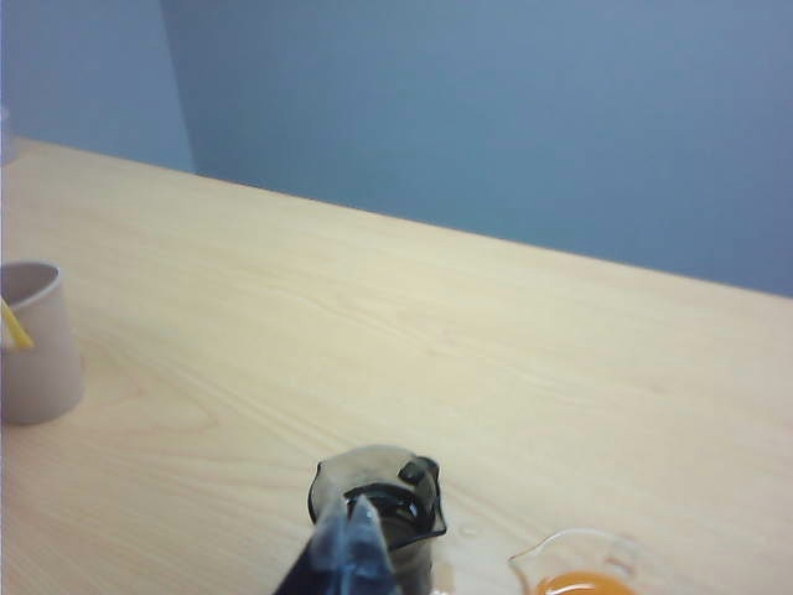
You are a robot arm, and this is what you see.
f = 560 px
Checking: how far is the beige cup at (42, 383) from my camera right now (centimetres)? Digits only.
37.0

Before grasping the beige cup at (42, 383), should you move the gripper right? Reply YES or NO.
NO.

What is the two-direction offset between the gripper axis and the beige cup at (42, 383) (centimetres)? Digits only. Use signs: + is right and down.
[-23.2, 16.1]

